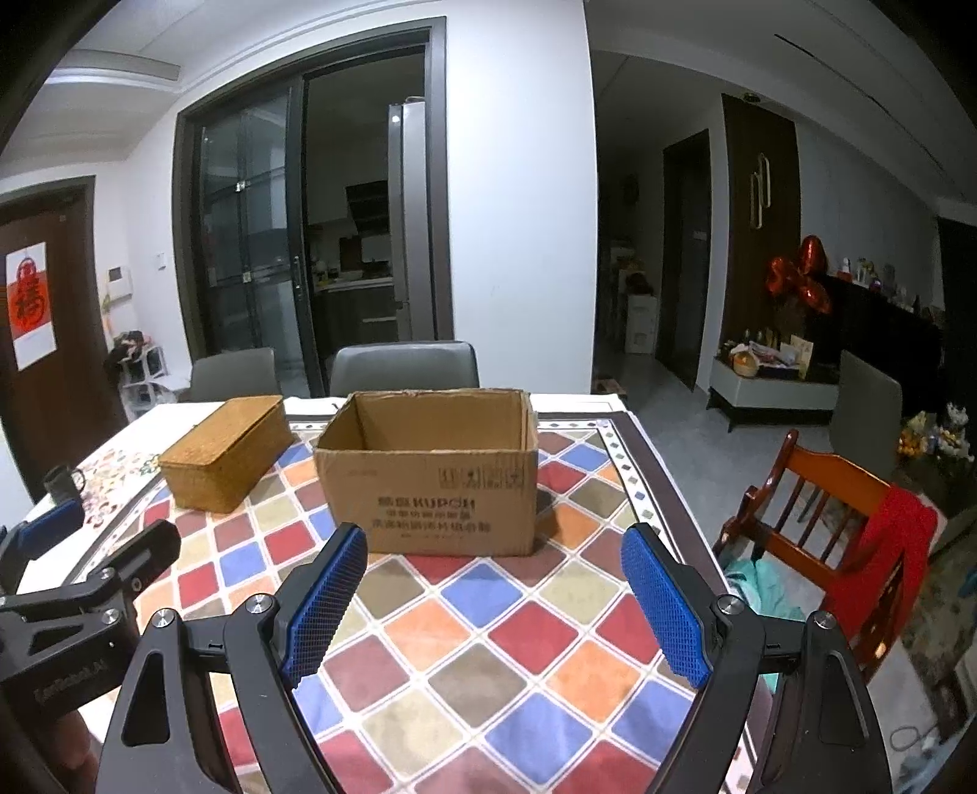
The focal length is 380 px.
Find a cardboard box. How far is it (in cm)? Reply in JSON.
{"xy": [428, 489], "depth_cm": 36.8}
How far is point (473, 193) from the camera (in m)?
1.28
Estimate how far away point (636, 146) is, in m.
2.90
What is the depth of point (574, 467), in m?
0.58
